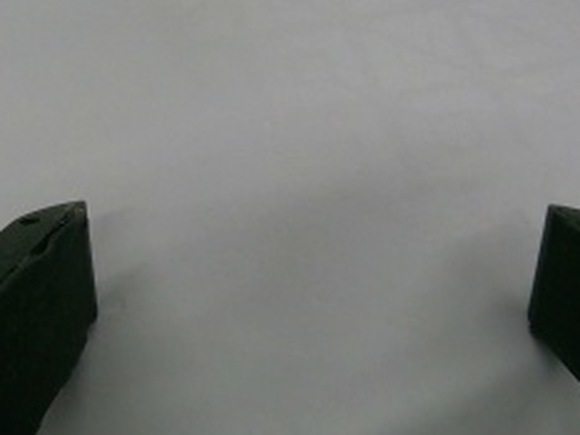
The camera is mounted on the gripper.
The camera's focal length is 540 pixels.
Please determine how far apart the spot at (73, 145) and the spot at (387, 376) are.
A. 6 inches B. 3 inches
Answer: B. 3 inches
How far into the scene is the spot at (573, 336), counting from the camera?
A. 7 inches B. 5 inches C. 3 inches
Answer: C. 3 inches
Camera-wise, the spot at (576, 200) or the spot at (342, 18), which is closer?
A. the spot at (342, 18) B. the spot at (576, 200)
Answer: B. the spot at (576, 200)
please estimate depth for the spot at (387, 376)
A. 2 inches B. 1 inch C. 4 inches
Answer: C. 4 inches
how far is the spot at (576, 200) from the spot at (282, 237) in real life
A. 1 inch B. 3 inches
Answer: B. 3 inches
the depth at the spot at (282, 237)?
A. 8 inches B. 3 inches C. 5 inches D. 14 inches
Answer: C. 5 inches
